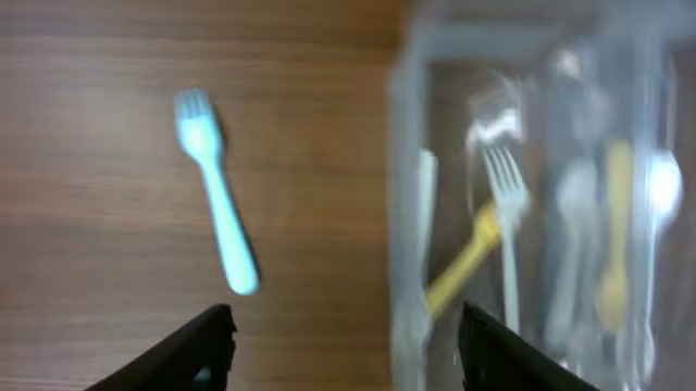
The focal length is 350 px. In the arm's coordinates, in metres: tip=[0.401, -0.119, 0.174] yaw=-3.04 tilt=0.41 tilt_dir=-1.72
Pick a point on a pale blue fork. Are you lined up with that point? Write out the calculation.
Pale blue fork: pixel (218, 196)
Spot straight below the gripper: (322, 223)
Offset right in the picture ~ -0.079 m
Offset up in the picture ~ 0.022 m
Picture right, in the arm's axes = (cos(yaw), sin(yaw)) = (cos(-3.04), sin(-3.04)) = (-0.995, -0.101)
Picture up, in the arm's axes = (-sin(yaw), cos(yaw)) = (0.101, -0.995)
Move = offset right * picture right + offset up * picture up = -0.079 * (-0.995, -0.101) + 0.022 * (0.101, -0.995) = (0.081, -0.014) m
New position = tip + move = (0.401, -0.119) + (0.081, -0.014) = (0.482, -0.133) m
Length of the move = sqrt(0.081**2 + (-0.014)**2) = 0.082 m
Lined up (within 0.02 m)? 0.082 >= 0.02, so no
